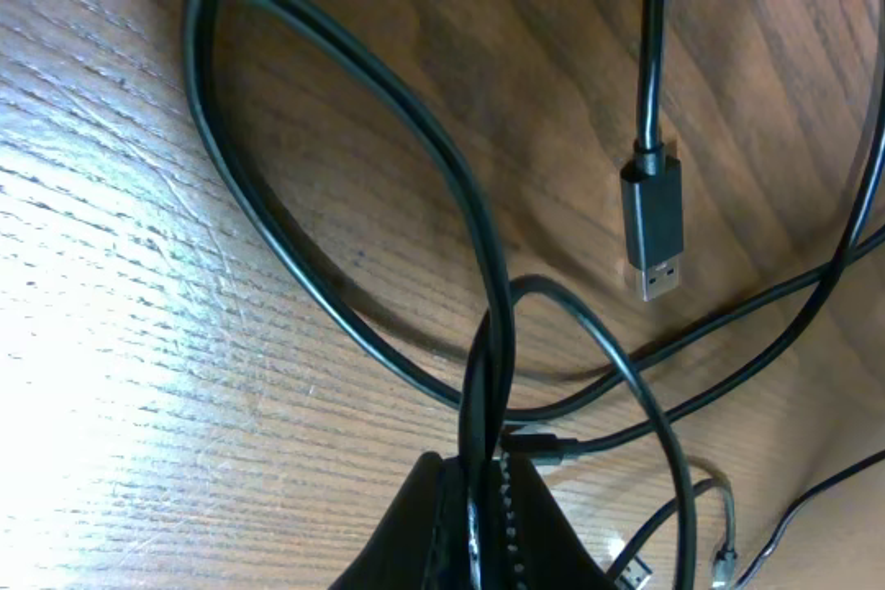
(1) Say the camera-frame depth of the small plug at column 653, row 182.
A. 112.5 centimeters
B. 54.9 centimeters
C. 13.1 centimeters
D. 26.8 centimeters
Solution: C
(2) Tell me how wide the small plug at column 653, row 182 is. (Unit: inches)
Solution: 0.6 inches
